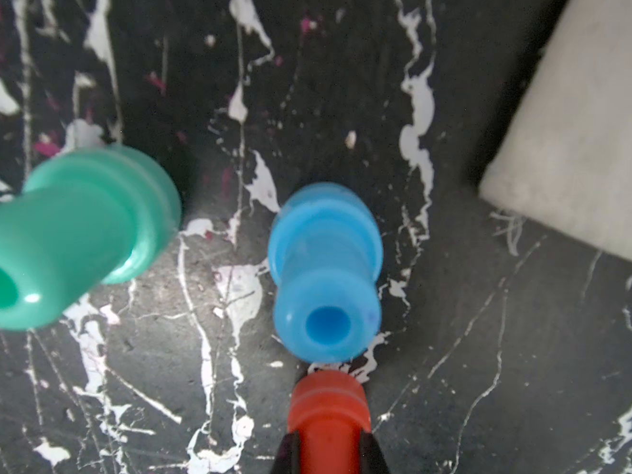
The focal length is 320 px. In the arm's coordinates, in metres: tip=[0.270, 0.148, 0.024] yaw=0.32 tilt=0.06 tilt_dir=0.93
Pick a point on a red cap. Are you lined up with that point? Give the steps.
Red cap: at (327, 415)
Spot straight below the gripper: (337, 450)
Error right in the picture ≈ -0.003 m
Error up in the picture ≈ 0.014 m
Picture right, in the arm's axes = (cos(yaw), sin(yaw)) = (cos(0.32), sin(0.32)) = (0.949, 0.315)
Picture up, in the arm's axes = (-sin(yaw), cos(yaw)) = (-0.315, 0.949)
Move = error right * picture right + error up * picture up = -0.003 * (0.949, 0.315) + 0.014 * (-0.315, 0.949) = (-0.007, 0.012) m
Target = tip + move = (0.270, 0.148) + (-0.007, 0.012) = (0.263, 0.160) m
Length of the move = sqrt((-0.007)^2 + 0.012^2) = 0.014 m
Lined up (within 0.02 m)? 0.014 < 0.02, so yes
